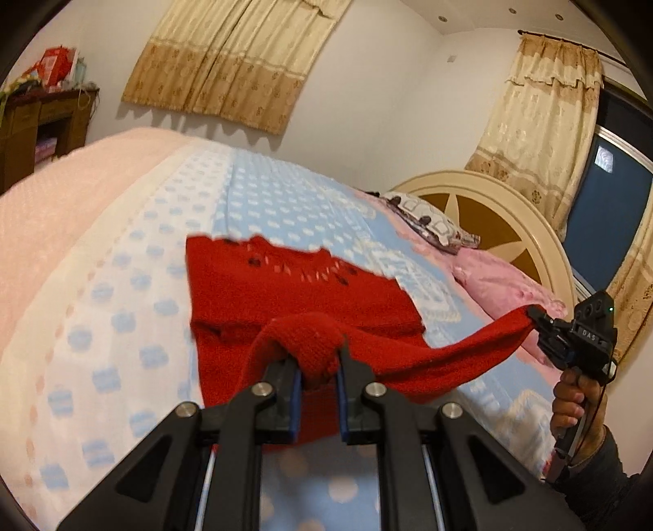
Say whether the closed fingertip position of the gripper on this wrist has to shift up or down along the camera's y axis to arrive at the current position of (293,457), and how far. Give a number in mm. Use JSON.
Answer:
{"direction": "down", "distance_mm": 117}

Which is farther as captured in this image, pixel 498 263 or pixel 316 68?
pixel 316 68

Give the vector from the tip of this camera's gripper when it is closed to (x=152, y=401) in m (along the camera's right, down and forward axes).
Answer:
(-0.139, 0.069, 0.024)

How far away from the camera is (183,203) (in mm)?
437

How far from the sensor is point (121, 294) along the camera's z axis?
21.7 cm

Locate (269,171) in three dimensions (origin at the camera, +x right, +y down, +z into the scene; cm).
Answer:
(-20.4, -42.7, 93.5)

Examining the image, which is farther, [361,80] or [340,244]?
[361,80]

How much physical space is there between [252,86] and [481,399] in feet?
7.121

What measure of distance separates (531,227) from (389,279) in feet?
3.351

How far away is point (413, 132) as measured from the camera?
5.636ft

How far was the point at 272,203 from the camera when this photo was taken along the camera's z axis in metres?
0.635

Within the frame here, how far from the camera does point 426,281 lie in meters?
0.672

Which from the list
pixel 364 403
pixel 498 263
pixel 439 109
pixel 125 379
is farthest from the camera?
pixel 439 109

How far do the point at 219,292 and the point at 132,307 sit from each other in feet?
0.363

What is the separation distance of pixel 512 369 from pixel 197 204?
0.809 m

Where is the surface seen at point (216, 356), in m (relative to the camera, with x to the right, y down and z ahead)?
(-0.100, 0.077, 0.220)

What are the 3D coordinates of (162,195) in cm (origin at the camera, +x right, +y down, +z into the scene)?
(-32.6, -16.9, 42.3)

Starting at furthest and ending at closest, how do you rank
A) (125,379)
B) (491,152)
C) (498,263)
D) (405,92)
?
(405,92)
(491,152)
(498,263)
(125,379)

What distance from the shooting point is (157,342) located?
20.1cm

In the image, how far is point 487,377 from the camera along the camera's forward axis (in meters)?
0.373

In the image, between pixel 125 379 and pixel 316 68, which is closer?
pixel 125 379

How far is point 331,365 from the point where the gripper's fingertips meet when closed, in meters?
0.037

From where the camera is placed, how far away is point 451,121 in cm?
137.4

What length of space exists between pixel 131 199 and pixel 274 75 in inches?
70.29

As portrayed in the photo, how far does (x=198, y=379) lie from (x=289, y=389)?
16.4 centimetres

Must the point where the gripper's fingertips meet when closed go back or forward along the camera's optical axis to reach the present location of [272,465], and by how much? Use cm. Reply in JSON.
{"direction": "forward", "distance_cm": 2.6}

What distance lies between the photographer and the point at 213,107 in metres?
1.449
